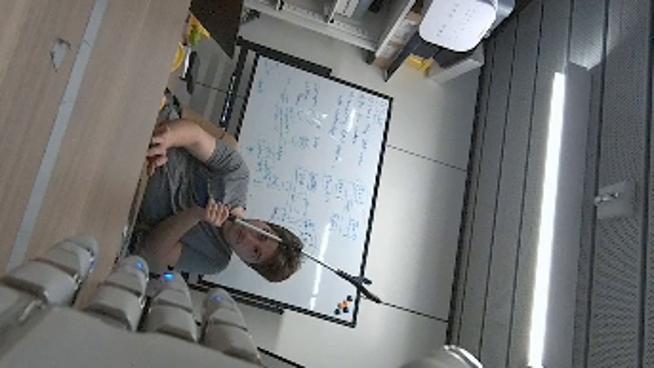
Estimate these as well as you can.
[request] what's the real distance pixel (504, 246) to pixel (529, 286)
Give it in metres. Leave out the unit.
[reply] 0.28
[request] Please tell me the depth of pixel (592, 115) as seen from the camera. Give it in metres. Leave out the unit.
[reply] 2.07
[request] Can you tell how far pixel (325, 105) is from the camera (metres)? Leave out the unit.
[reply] 2.36
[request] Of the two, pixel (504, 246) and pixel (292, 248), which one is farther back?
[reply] pixel (504, 246)
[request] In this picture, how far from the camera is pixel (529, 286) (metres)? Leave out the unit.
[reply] 2.05
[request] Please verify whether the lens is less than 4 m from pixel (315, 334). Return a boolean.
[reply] true
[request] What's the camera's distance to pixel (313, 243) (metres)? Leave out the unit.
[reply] 2.14
